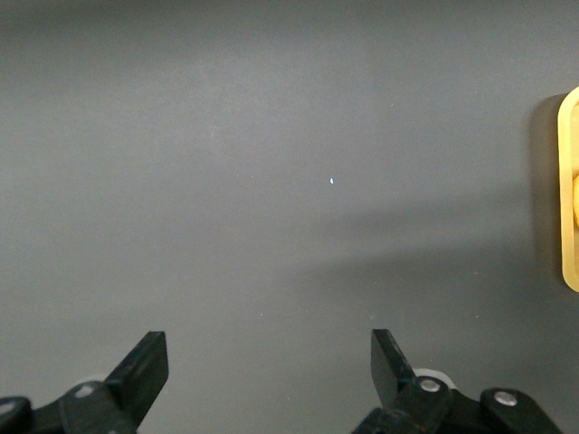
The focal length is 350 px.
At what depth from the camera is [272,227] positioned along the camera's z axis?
1.598ft

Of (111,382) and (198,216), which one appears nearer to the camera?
(111,382)

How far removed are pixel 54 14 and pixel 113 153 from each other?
0.609ft

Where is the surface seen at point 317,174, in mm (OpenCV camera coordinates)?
(33, -62, 468)

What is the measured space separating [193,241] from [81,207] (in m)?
0.168

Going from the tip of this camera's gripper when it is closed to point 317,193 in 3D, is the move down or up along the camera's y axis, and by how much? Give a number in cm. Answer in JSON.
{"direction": "up", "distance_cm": 9.9}

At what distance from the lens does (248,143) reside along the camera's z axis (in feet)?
1.530

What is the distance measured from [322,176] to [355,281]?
15.5cm

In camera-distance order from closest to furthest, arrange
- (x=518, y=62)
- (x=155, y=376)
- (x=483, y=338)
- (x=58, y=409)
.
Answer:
(x=58, y=409)
(x=155, y=376)
(x=518, y=62)
(x=483, y=338)

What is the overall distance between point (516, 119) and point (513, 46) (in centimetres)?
8.7

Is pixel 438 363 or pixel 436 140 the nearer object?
pixel 436 140

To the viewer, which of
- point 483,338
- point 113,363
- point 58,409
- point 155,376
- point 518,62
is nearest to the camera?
point 58,409

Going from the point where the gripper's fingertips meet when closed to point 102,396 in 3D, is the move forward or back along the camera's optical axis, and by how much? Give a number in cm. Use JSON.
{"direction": "back", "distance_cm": 6.1}

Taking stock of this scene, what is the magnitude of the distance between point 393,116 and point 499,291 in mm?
284

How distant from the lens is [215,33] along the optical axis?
0.442 meters

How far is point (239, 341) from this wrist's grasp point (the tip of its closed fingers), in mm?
387

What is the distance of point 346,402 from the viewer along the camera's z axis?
0.535 m

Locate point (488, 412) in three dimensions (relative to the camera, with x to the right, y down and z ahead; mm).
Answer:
(54, 52, 95)

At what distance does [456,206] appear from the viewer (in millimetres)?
464

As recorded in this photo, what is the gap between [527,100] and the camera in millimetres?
432

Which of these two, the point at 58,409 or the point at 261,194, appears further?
the point at 261,194

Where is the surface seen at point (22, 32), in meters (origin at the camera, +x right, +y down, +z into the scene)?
(-0.354, -0.247, 0.457)

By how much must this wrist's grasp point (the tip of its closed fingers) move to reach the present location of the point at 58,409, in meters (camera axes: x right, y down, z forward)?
(-0.058, -0.007, -0.062)

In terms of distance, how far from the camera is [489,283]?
482mm

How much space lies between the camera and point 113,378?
116 millimetres

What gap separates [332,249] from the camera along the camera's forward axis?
48.7 cm

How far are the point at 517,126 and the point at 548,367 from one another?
34.8cm
